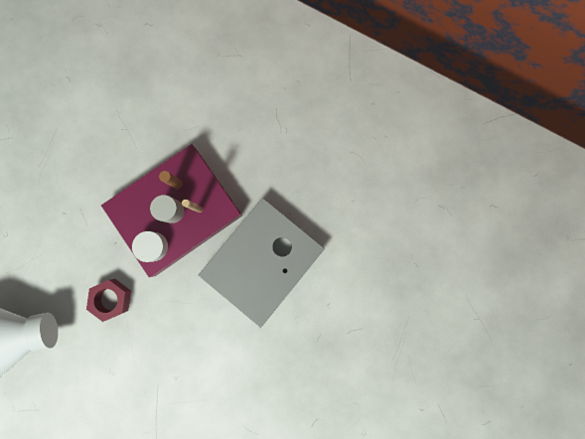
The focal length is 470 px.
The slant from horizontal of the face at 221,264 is 0°.
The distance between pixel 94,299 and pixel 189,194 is 5 inches.
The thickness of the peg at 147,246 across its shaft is 1 inch.
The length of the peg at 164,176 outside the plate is 2 inches.
